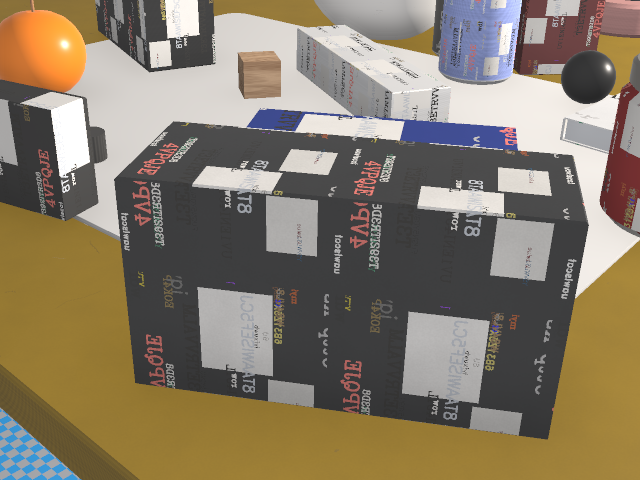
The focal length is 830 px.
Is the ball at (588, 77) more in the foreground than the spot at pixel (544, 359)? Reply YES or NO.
NO
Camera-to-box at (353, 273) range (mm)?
304
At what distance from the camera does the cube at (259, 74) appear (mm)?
670
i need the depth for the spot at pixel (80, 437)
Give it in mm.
321
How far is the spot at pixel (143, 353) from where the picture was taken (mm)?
340
